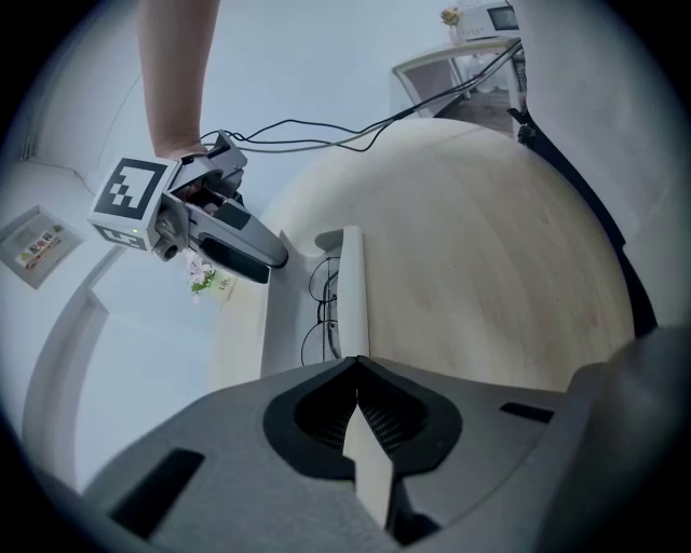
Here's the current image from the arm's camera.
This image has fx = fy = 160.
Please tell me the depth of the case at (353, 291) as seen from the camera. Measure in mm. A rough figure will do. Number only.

138

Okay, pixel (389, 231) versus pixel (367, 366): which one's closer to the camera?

pixel (367, 366)

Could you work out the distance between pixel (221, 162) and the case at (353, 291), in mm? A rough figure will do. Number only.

188

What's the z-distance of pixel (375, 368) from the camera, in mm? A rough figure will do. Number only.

86

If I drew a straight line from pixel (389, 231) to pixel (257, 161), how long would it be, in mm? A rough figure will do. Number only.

1229

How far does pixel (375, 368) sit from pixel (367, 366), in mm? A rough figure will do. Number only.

5

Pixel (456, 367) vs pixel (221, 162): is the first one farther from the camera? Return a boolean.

False

